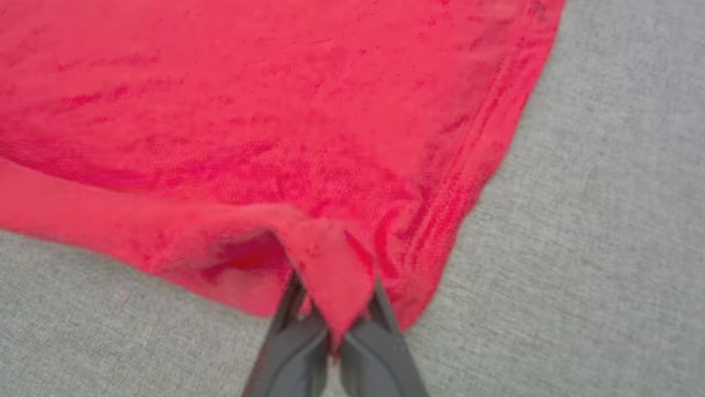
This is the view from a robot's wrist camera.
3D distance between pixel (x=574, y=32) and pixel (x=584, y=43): 0.007 metres.
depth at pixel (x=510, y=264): 0.178 metres.
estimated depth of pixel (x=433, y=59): 0.214 metres.
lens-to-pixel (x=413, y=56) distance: 0.216 metres.
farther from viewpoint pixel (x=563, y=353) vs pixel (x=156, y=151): Pixel (x=156, y=151).
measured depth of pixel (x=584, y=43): 0.229 metres.
